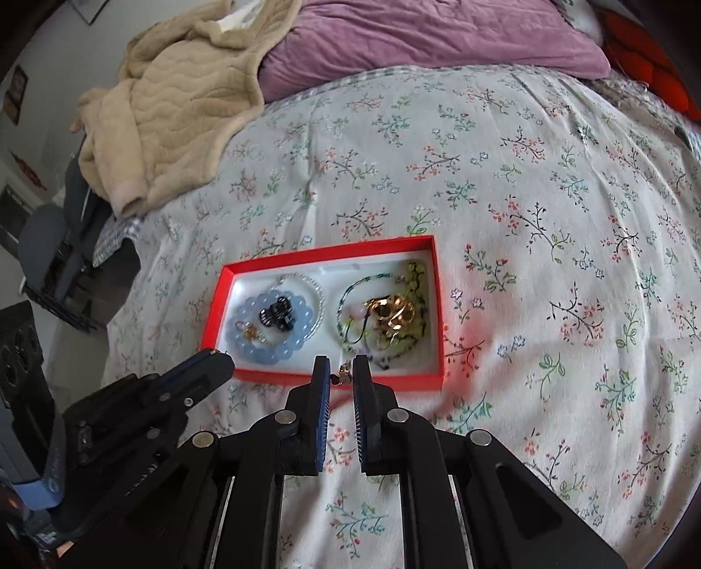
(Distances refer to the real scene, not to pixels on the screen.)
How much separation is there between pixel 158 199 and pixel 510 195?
0.682 m

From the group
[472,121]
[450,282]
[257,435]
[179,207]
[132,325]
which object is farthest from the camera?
[179,207]

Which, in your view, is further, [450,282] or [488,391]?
[450,282]

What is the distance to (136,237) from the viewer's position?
0.613 meters

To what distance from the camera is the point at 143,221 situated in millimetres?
593

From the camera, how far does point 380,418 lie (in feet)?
0.272

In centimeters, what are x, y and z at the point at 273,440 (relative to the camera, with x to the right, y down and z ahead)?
(-2.0, 4.2, 6.9)

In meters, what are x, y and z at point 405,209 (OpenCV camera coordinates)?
(0.064, -0.089, 0.260)

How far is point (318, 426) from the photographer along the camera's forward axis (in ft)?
0.262

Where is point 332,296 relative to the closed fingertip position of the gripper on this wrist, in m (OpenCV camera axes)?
(-0.009, -0.037, 0.077)

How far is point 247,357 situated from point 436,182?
0.253 metres

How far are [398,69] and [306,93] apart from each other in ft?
0.605

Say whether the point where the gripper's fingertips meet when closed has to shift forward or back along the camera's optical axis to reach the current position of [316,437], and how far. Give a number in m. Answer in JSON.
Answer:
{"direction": "back", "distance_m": 0.054}

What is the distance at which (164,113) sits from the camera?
48.8cm

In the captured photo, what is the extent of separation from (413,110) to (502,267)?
241 mm

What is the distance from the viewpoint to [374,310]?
18.5 centimetres

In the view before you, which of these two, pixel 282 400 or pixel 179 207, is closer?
pixel 282 400

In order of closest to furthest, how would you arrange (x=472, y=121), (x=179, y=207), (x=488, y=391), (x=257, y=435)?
(x=257, y=435) → (x=488, y=391) → (x=472, y=121) → (x=179, y=207)

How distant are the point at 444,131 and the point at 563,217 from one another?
0.577ft

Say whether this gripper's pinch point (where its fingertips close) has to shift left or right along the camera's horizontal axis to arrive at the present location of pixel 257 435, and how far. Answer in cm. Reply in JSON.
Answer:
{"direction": "left", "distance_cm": 2.7}

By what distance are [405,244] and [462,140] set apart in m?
0.195

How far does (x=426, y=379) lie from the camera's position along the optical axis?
0.150 metres

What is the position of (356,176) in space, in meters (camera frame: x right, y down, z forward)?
(0.016, -0.144, 0.302)

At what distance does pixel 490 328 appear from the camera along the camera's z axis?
7.31 inches

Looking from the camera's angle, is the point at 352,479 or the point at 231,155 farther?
the point at 231,155

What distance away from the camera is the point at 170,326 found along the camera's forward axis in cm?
32.6

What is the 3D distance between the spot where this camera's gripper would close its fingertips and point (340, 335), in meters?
0.061
